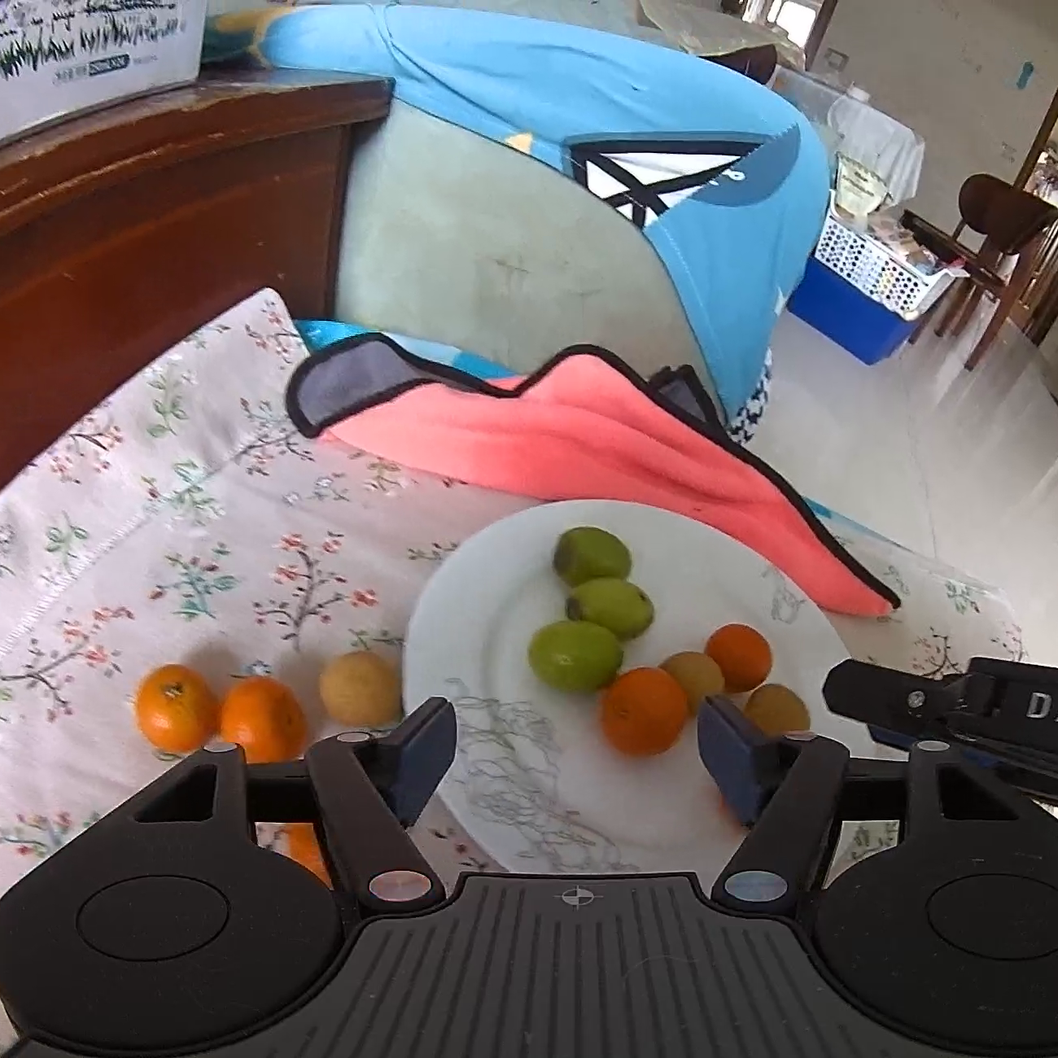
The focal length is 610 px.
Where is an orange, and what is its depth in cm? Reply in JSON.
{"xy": [644, 706], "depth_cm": 21.1}
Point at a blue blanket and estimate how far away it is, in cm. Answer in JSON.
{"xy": [707, 159], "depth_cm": 28.4}
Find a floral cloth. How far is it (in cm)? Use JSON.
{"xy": [178, 526], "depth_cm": 24.0}
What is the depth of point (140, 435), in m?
0.237
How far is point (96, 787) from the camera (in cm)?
15.5
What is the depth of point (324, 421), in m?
0.289
